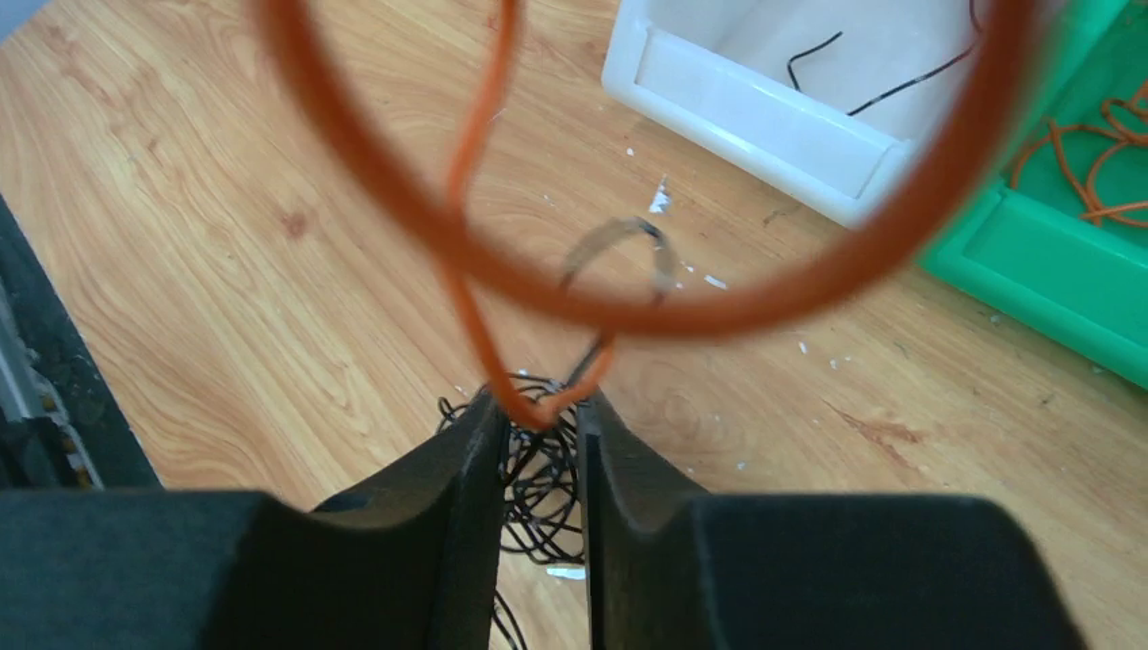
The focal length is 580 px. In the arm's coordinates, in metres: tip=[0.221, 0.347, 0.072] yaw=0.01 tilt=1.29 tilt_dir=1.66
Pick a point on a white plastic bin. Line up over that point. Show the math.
White plastic bin: pixel (699, 54)
Spot straight below the gripper: (596, 446)
Gap right in the image ≈ 0.048 m
Gap up in the image ≈ 0.121 m
Image right, in the arm's axes = (cos(yaw), sin(yaw)) = (cos(0.01), sin(0.01)) = (1.000, 0.010)
Image up, in the arm's axes = (-sin(yaw), cos(yaw)) = (-0.010, 1.000)
Move = gap right × image right + gap up × image up = 0.048 × (1.000, 0.010) + 0.121 × (-0.010, 1.000) = (0.047, 0.121) m
Target = tip + move = (0.221, 0.347) + (0.047, 0.121) = (0.268, 0.468) m
Distance to move = √(0.047² + 0.121²) = 0.130 m
Lined up to begin with (within 0.02 m)? 0.130 ≥ 0.02, so no
